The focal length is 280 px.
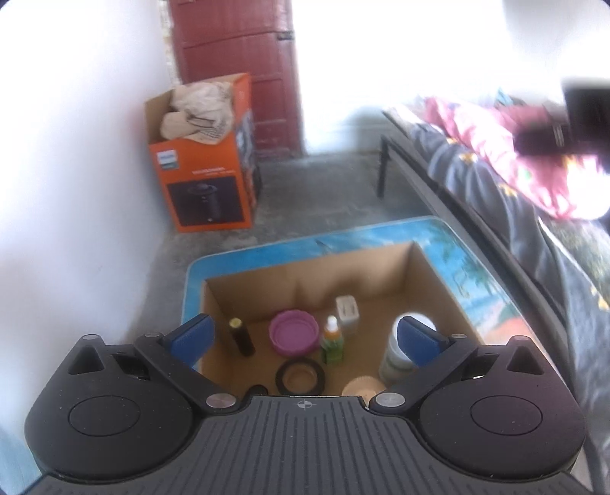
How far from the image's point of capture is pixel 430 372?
7.2 cm

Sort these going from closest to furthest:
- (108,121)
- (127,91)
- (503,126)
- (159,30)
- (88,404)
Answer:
(88,404) → (503,126) → (108,121) → (127,91) → (159,30)

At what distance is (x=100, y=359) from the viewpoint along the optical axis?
0.067 meters

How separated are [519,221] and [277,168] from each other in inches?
63.07

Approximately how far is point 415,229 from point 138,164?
3.853 ft

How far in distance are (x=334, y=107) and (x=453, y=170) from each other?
1.299 metres

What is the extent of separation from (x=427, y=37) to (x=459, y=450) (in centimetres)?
219.5

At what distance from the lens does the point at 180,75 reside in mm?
1438

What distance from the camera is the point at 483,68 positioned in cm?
154.2

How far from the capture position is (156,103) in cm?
102.0

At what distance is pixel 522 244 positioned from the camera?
0.465 m

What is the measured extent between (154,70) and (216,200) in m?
0.877

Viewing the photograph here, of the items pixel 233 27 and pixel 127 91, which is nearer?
pixel 127 91

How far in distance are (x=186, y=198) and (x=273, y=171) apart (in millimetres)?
736

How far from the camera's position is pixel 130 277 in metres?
1.002

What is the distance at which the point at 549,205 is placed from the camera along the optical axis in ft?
1.746

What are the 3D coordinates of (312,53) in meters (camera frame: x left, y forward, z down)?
(-0.033, 1.484, -1.240)

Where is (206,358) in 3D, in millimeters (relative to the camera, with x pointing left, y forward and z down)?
(108, 278, 115)

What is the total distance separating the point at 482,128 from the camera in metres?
0.726

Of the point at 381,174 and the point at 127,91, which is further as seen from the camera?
the point at 381,174

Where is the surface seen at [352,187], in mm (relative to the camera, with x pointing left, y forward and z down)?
(-267, 1621, -372)

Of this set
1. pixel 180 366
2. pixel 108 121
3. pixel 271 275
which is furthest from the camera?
pixel 108 121

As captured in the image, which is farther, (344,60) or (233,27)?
(344,60)
